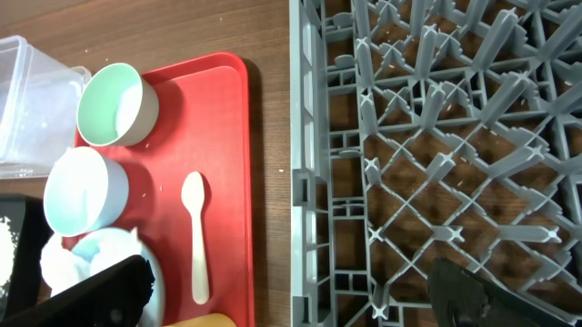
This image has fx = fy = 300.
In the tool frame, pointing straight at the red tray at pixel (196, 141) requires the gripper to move down.
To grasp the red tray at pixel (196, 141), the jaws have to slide left.
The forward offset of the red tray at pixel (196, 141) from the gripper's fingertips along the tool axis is 29.5 cm.
